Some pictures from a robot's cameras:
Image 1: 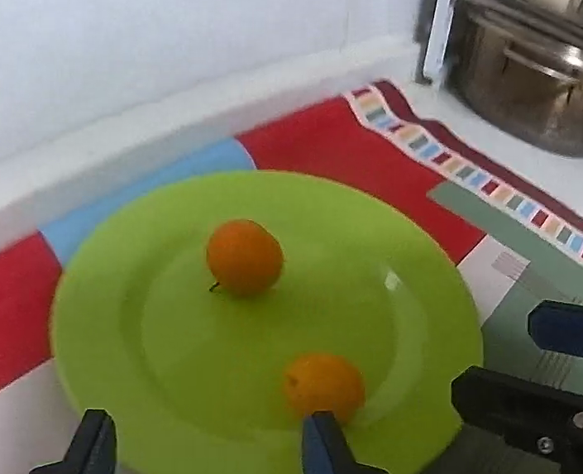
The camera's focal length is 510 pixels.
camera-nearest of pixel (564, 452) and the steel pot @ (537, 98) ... pixel (564, 452)
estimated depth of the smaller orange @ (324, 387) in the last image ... 7.5 inches
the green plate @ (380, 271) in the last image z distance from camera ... 11.4 inches
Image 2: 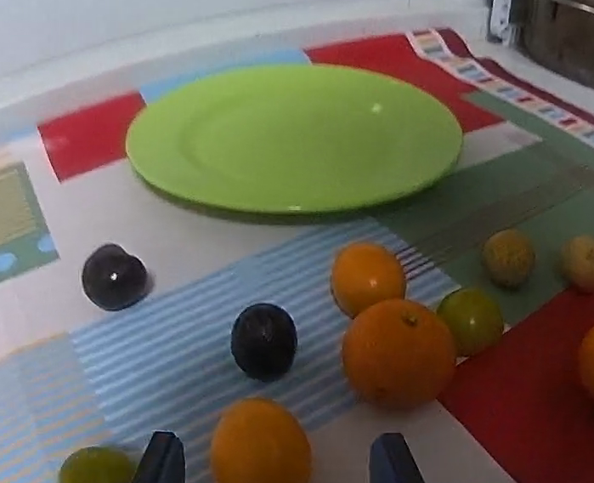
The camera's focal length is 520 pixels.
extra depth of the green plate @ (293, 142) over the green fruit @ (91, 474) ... 8.1 inches
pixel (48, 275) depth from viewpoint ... 9.7 inches
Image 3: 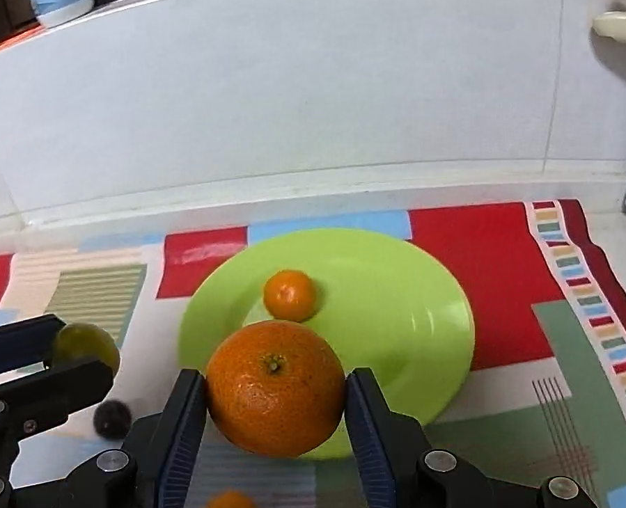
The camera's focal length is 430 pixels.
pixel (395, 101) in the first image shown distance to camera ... 18.3 inches
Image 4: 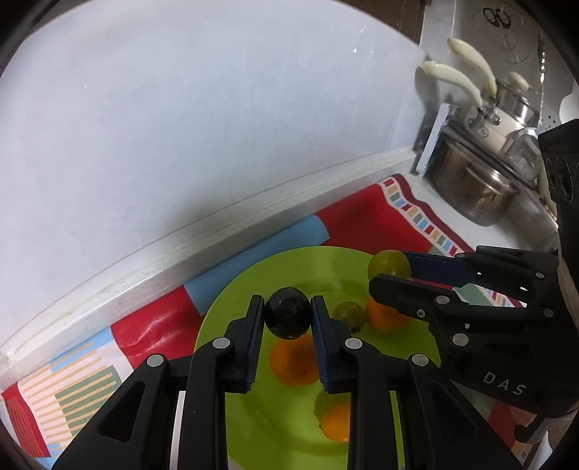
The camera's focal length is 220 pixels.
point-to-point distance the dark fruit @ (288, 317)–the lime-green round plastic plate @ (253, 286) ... 3.3 inches
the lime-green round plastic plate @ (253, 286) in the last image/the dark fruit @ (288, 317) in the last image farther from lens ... the lime-green round plastic plate
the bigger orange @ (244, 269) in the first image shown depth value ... 9.6 inches
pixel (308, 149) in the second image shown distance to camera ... 13.3 inches
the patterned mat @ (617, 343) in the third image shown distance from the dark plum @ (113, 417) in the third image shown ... 15.3 inches
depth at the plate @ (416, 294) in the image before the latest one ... 13.1 inches
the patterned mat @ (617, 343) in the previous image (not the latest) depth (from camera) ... 11.1 inches
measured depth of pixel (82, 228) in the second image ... 11.0 inches
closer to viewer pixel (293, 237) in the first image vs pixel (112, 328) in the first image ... pixel (112, 328) in the first image
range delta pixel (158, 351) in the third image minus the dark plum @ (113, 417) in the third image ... 2.9 inches
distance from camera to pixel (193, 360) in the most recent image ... 2.6 inches
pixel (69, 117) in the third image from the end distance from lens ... 14.6 inches
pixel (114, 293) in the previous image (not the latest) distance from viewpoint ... 14.9 inches
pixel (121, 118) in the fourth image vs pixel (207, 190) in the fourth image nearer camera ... pixel (121, 118) in the fourth image
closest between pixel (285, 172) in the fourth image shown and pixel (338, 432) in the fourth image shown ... pixel (338, 432) in the fourth image shown
